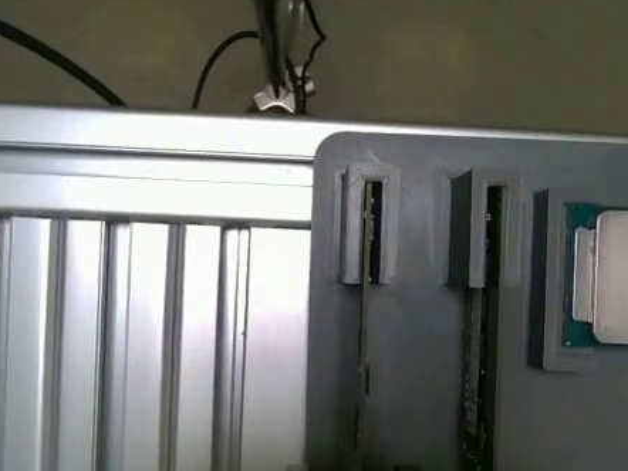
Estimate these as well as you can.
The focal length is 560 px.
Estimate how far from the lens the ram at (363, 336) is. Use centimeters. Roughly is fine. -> about 17 cm
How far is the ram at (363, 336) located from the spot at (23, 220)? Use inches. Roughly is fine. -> about 5 in
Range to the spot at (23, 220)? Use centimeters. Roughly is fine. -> about 19 cm
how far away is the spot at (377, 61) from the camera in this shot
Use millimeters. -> about 1070 mm
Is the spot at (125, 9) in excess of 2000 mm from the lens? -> no
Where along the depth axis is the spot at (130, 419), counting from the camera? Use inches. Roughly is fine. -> about 7 in
